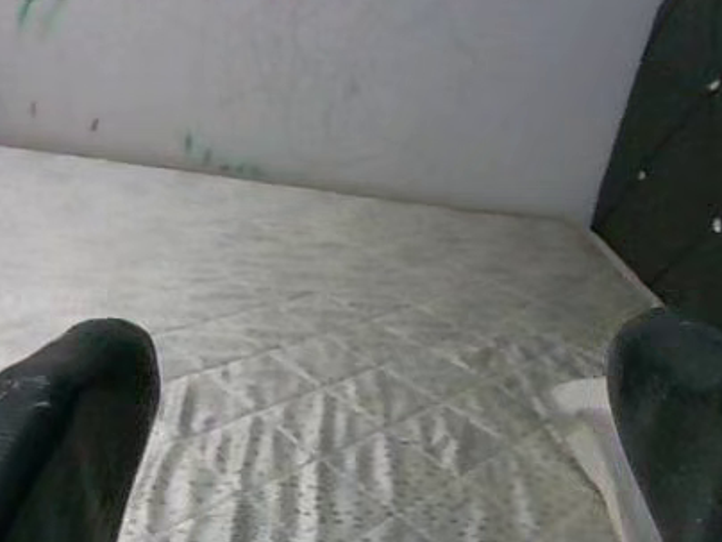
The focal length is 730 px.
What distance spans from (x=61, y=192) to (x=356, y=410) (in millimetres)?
711

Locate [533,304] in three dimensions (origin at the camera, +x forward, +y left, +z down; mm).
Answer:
(1095, -257, 53)

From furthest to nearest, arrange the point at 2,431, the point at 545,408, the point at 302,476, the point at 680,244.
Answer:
1. the point at 680,244
2. the point at 545,408
3. the point at 302,476
4. the point at 2,431

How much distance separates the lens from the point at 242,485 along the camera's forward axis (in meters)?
0.63

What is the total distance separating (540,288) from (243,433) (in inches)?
24.32

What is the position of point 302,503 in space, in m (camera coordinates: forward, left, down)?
(0.625, 0.051, 0.204)

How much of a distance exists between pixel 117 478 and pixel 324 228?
45.79 inches

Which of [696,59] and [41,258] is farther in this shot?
[696,59]

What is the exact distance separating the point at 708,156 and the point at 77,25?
3.561ft

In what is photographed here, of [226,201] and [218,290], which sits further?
[226,201]

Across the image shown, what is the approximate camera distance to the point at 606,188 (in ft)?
4.65

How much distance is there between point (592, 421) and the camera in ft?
2.33

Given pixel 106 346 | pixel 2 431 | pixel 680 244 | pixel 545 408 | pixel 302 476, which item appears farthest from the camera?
pixel 680 244

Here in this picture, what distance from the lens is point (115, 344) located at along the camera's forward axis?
0.292 ft

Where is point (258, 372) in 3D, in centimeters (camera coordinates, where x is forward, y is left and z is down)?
(80.3, 11.5, 11.4)

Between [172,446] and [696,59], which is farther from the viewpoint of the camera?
[696,59]

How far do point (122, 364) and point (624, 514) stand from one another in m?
0.63

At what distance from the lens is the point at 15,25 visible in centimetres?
132.0

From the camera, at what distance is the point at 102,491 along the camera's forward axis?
8.2 cm

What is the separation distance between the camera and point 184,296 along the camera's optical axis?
0.94 metres

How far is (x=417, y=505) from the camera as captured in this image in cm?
64.9

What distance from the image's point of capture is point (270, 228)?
1.21m

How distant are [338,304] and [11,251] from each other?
1.483 ft
